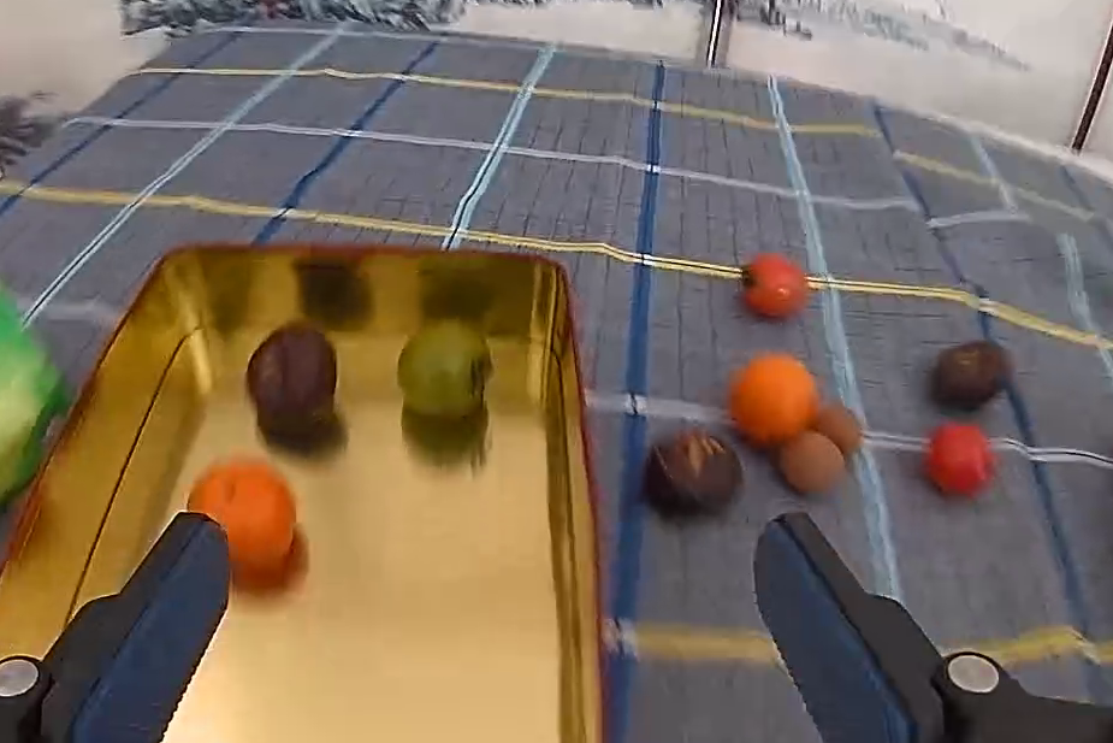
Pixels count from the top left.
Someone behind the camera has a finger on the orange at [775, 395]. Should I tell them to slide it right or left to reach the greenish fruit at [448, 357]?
Left

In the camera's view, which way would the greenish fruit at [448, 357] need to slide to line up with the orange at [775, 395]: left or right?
Right

